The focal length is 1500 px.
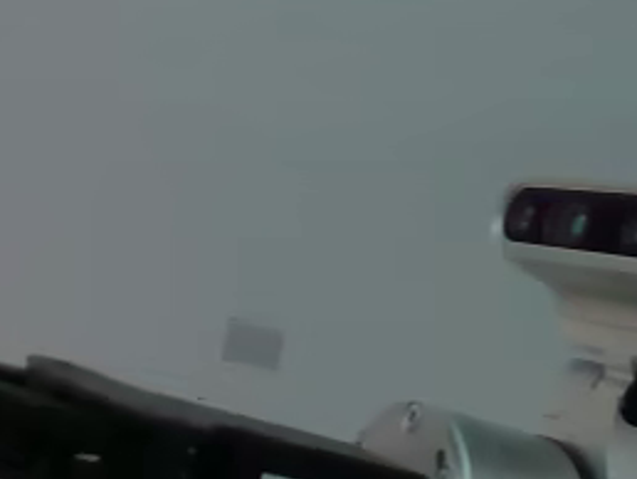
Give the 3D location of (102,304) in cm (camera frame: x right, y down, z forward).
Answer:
(-11.2, 3.4, 78.0)

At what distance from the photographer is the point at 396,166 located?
75.3 centimetres

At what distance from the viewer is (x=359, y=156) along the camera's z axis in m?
0.757

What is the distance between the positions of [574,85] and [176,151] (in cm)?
20.4

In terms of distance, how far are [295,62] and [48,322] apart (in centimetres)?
18.8

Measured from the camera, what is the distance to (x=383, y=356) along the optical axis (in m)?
0.747

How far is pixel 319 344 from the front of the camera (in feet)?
2.474

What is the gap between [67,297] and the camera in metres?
0.784

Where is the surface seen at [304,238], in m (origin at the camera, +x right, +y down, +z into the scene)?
(-0.007, -0.001, 0.760)

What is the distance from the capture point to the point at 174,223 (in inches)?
30.50

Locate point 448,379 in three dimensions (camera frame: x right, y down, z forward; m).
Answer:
(0.063, 0.068, 0.739)

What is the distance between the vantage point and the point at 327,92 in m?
0.763

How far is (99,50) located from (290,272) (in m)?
0.158

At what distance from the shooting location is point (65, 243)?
786mm

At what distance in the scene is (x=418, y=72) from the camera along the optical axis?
0.754 meters
